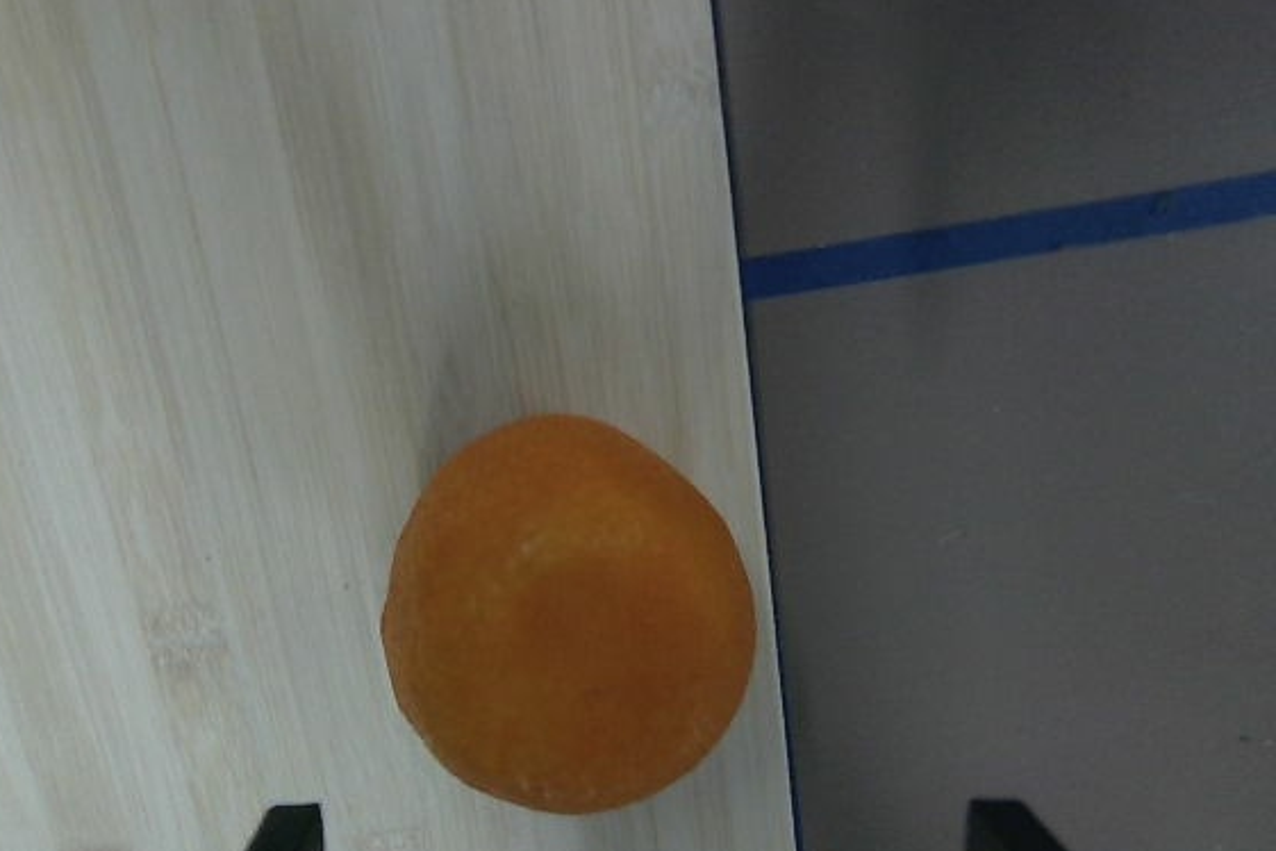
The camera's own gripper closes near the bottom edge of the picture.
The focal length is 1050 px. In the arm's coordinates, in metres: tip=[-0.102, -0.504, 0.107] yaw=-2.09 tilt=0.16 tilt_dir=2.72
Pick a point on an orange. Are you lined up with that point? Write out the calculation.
Orange: pixel (572, 613)
Going straight down, the gripper lands at: (623, 739)
Gap right in the image ≈ -0.008 m
Gap up in the image ≈ 0.023 m
Image right, in the arm's axes = (cos(yaw), sin(yaw)) = (cos(-2.09), sin(-2.09)) = (-0.496, -0.868)
Image up, in the arm's axes = (-sin(yaw), cos(yaw)) = (0.868, -0.496)
Move = gap right × image right + gap up × image up = -0.008 × (-0.496, -0.868) + 0.023 × (0.868, -0.496) = (0.024, -0.004) m
Goal = tip + move = (-0.102, -0.504) + (0.024, -0.004) = (-0.078, -0.508) m
Length of the move = √(0.024² + (-0.004)²) = 0.024 m
Lined up (within 0.02 m)? 0.024 ≥ 0.02, so no
